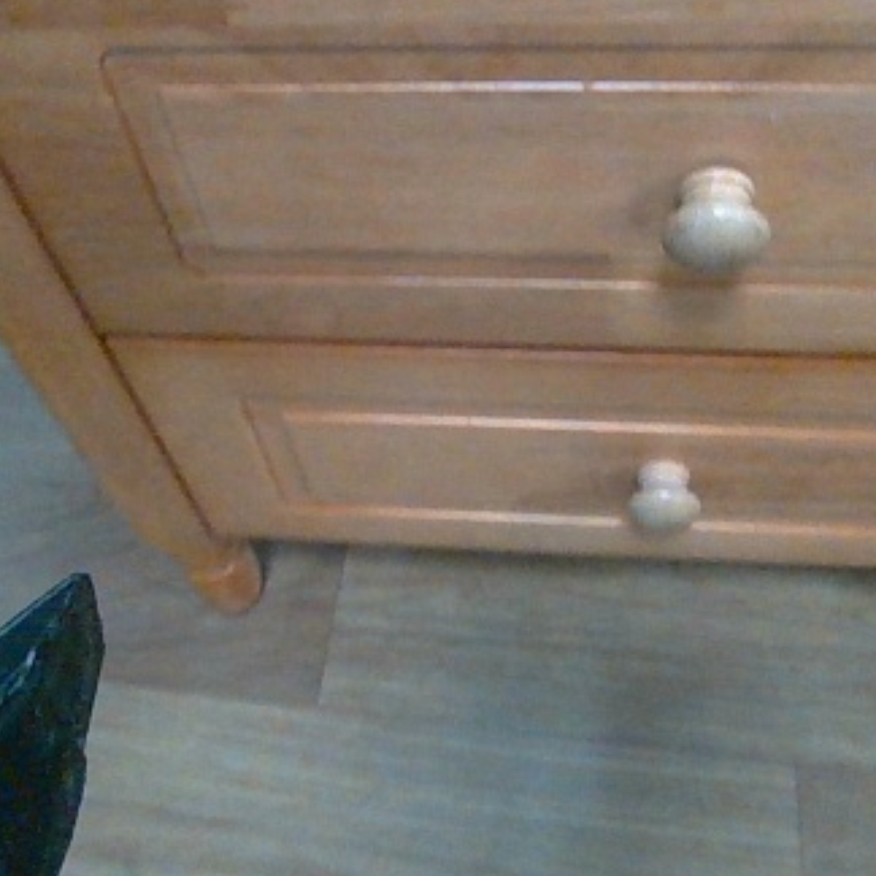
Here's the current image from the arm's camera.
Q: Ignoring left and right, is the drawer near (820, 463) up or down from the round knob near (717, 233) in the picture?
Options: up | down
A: down
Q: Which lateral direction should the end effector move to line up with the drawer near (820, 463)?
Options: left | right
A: right
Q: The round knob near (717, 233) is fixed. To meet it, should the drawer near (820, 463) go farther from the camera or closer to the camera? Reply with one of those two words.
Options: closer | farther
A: closer
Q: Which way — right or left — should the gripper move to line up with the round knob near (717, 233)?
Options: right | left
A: right
